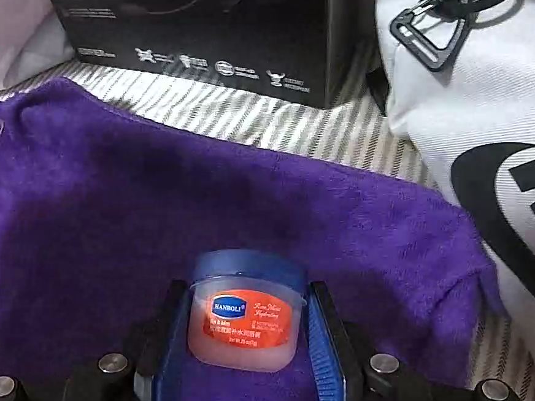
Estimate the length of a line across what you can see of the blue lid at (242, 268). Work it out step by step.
Real span ≈ 3.4 cm
Edge pixels: (196, 263), (306, 275)
Span in pixels = √((306 − 196)² + (275 − 263)²) = 111 px
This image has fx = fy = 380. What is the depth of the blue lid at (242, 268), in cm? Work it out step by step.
Depth = focal length × real span / span in pixels = 380 × 3.4 / 111 = 11.6 cm
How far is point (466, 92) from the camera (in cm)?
12.5
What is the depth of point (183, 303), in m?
0.10
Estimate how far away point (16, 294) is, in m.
0.17
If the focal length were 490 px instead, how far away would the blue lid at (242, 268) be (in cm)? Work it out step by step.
Depth = focal length × real span / span in pixels = 490 × 3.4 / 111 = 15.0 cm
